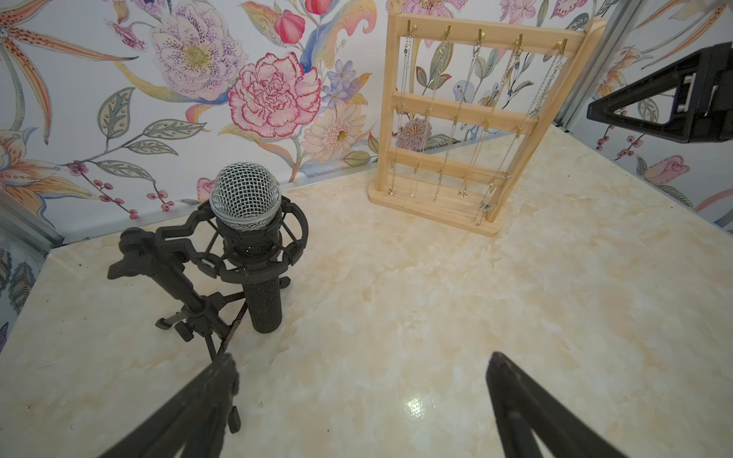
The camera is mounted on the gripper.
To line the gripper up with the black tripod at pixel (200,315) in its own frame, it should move 16.8 cm left and 11.1 cm down.
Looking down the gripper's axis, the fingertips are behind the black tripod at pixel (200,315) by 13.4 cm.
